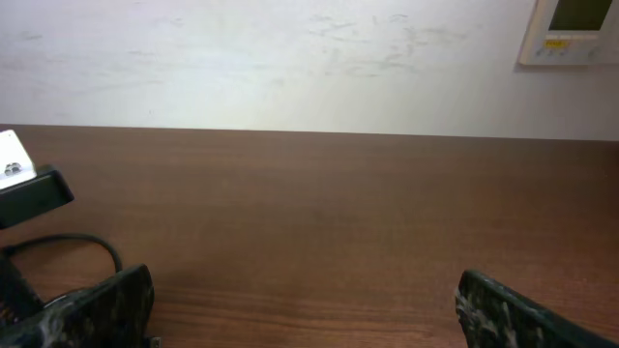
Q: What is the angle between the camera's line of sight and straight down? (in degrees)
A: Approx. 59°.
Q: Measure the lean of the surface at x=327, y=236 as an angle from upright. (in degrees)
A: Approx. 90°.
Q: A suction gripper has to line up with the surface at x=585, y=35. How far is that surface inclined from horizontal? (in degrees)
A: Approx. 90°.
